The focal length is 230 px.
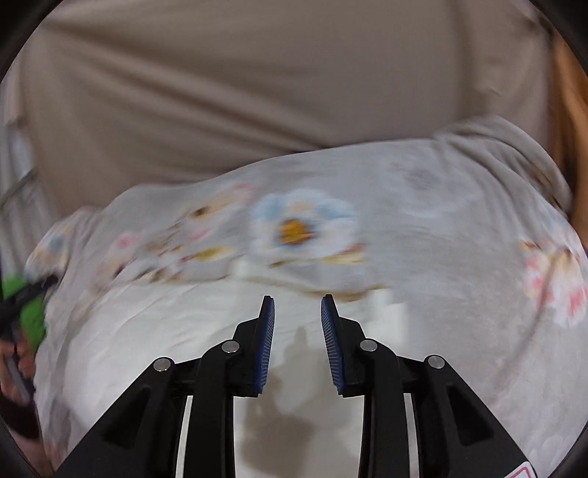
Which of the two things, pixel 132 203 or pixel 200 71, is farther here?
pixel 132 203

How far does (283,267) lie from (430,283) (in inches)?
7.96

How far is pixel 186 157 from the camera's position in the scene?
493 mm

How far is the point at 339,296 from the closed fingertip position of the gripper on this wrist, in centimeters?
15.1

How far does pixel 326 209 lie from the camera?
0.372 metres

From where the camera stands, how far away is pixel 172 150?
18.61 inches

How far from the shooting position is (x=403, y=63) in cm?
30.7

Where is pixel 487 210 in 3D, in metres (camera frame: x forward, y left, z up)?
(0.282, -0.325, 0.056)

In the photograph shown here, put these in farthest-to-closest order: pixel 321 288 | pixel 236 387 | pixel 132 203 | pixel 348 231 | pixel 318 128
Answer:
pixel 132 203 → pixel 318 128 → pixel 348 231 → pixel 321 288 → pixel 236 387

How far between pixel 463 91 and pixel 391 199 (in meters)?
0.340

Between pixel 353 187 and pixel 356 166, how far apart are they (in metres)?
0.068

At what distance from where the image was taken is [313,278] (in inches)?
11.65

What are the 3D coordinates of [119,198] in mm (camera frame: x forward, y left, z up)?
(552, 570, 146)

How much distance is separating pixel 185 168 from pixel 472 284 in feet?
2.125

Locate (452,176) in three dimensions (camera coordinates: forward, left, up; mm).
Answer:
(342, -294, 127)

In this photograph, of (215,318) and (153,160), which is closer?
(215,318)

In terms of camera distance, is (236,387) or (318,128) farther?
(318,128)

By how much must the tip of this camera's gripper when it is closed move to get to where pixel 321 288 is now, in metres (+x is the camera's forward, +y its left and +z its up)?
(0.154, -0.030, -0.021)

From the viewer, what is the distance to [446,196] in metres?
0.324

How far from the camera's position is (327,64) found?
33.0cm

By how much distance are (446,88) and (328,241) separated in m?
0.441

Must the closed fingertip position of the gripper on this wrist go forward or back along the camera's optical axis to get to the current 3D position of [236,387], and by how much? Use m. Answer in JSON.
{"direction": "back", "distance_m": 0.066}

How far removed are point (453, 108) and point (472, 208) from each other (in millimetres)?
271

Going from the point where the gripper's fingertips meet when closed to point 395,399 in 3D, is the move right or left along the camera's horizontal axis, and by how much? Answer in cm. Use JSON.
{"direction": "right", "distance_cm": 2.7}

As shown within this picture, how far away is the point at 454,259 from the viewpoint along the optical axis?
259mm

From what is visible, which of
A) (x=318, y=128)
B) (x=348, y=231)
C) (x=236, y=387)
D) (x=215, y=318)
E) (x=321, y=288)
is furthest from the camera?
(x=318, y=128)

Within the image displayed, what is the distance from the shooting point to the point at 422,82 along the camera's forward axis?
333 millimetres
